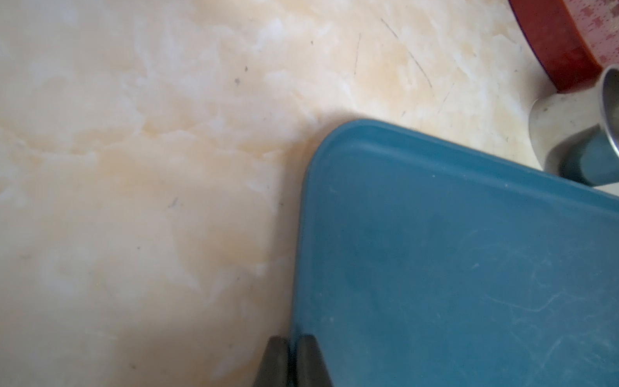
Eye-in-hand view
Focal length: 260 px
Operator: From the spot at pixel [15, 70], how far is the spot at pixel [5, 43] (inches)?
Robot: approximately 0.4 in
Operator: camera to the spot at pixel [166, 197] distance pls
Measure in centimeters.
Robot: approximately 9.0 cm
